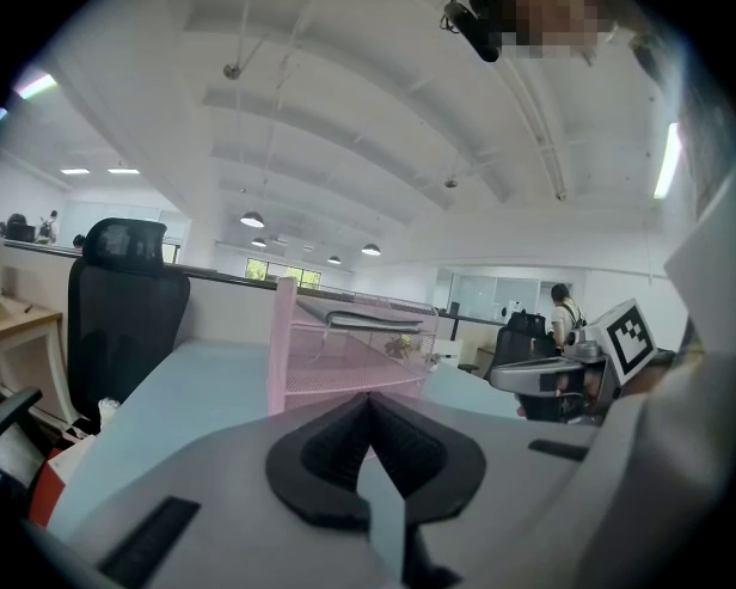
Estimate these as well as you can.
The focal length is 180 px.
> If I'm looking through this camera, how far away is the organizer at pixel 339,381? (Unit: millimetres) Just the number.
235
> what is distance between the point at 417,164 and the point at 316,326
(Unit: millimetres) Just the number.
3768
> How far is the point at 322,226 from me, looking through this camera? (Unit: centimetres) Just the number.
522.0
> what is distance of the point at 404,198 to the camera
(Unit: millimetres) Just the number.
3887
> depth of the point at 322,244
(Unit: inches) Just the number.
227.9
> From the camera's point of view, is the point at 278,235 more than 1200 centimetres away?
no
